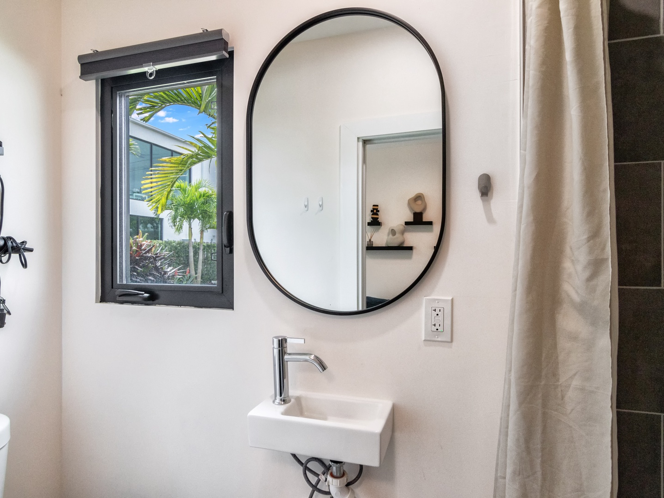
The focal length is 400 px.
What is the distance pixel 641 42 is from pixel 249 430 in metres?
1.42

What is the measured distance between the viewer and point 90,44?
1505 millimetres

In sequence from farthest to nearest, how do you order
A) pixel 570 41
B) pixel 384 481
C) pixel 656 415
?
pixel 384 481 > pixel 656 415 > pixel 570 41

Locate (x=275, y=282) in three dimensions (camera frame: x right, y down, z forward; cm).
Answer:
(-17, 10, 123)

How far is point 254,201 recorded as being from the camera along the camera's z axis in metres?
1.28

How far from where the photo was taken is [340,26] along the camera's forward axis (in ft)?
3.89

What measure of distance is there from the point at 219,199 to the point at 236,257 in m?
0.21

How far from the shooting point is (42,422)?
1462 mm

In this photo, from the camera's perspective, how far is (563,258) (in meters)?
0.80

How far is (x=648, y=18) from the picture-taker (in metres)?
0.94

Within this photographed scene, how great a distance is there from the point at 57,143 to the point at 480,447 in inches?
69.0

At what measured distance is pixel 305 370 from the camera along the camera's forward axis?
47.9 inches

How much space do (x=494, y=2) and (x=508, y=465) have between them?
44.5 inches

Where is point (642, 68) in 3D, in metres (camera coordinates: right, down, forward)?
(0.77, -0.45, 0.95)

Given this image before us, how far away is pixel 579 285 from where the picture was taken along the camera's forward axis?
2.51 ft

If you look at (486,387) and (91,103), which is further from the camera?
(91,103)

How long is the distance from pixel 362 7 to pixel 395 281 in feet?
2.65

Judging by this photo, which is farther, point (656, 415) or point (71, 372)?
point (71, 372)

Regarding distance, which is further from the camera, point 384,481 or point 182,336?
point 182,336

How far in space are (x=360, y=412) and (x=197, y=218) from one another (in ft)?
2.76

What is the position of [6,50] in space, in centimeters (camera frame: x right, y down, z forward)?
(-107, -65, 134)

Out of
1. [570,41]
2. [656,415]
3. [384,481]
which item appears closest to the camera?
[570,41]

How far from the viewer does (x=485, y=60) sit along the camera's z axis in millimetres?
1043
